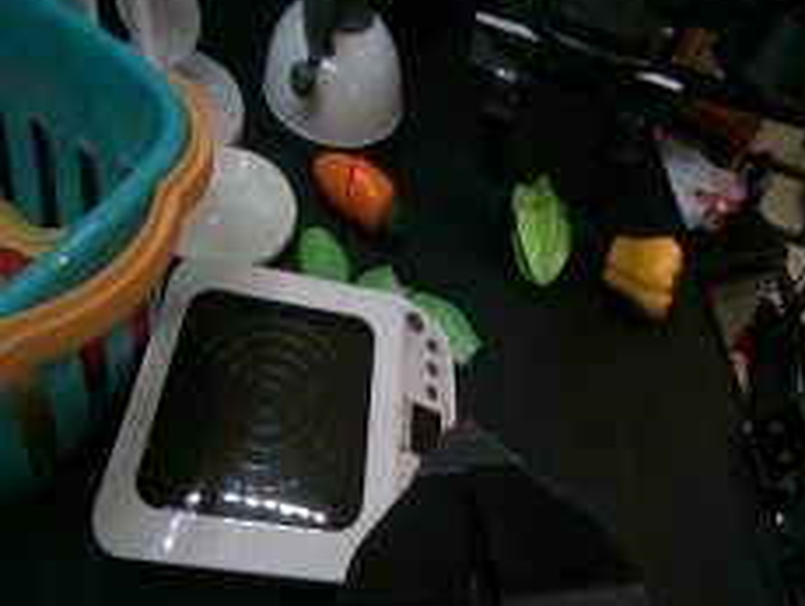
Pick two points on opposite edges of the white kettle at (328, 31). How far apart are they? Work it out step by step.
Physical size ≈ 9.0 cm
Opposite edges: (274, 31), (386, 31)
Apparent size = 386 - 274 = 112 px
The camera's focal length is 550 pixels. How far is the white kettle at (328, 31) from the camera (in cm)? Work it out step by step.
Depth = focal length × physical size / apparent size = 550 × 9.0 / 112 = 44.2 cm
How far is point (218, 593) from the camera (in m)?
0.27
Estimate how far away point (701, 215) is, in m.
0.78
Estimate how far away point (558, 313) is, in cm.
42.0
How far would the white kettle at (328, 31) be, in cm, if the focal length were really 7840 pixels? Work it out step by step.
Depth = focal length × physical size / apparent size = 7840 × 9.0 / 112 = 630.0 cm
